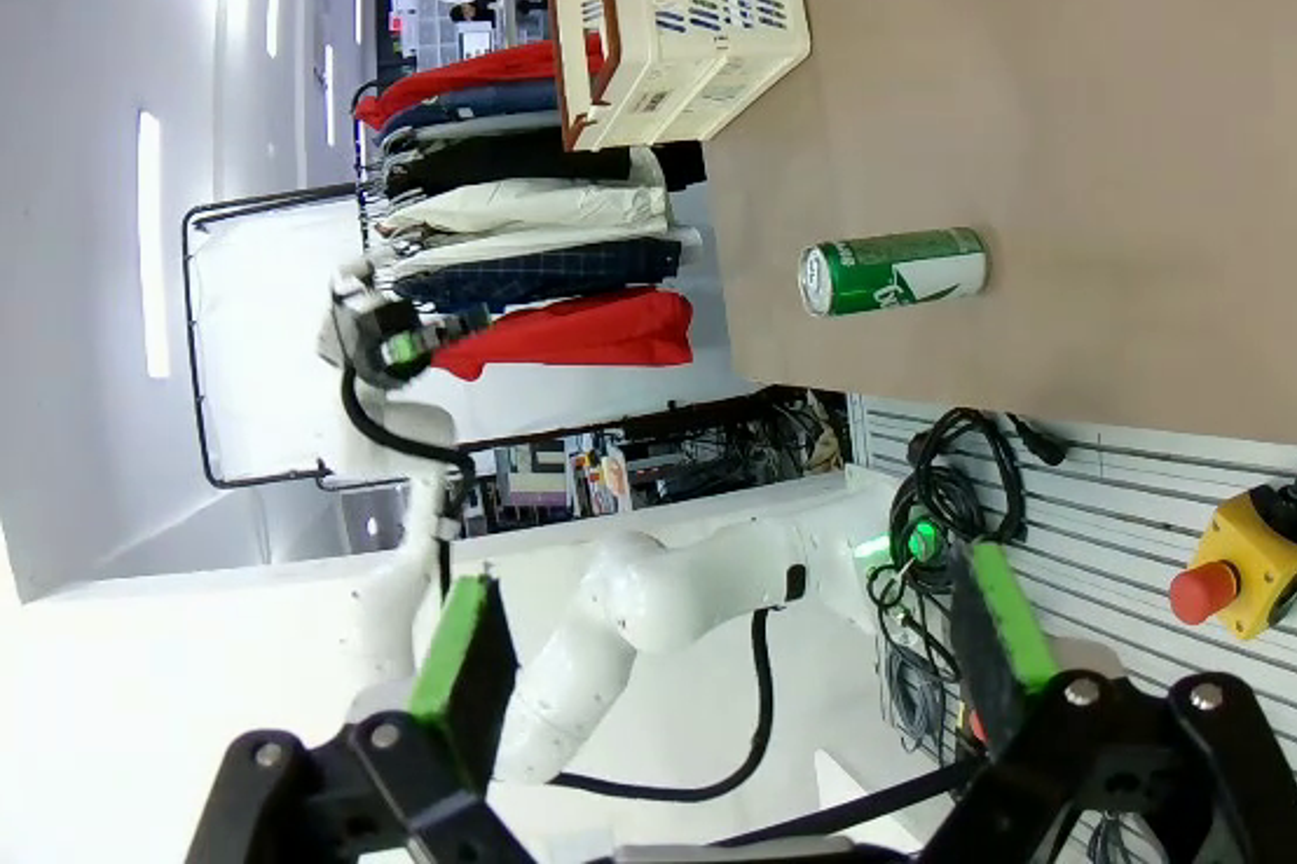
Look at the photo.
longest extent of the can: 13.9 cm
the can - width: 5.0 cm
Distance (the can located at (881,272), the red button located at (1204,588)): 30.9 cm
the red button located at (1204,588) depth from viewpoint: 47.5 cm
